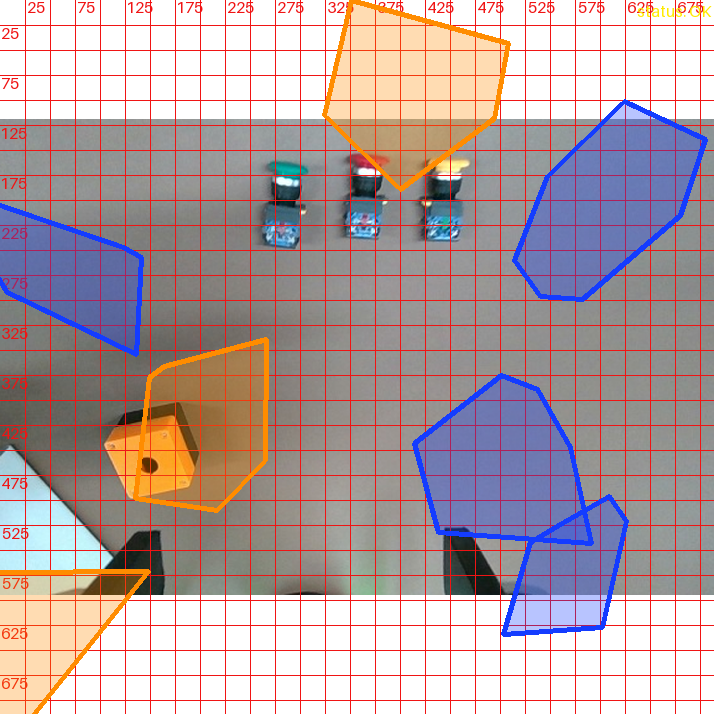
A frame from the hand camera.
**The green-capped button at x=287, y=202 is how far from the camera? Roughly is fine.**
About 0.46 metres

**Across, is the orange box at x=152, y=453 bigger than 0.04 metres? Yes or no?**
Yes

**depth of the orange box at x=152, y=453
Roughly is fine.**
About 0.52 metres

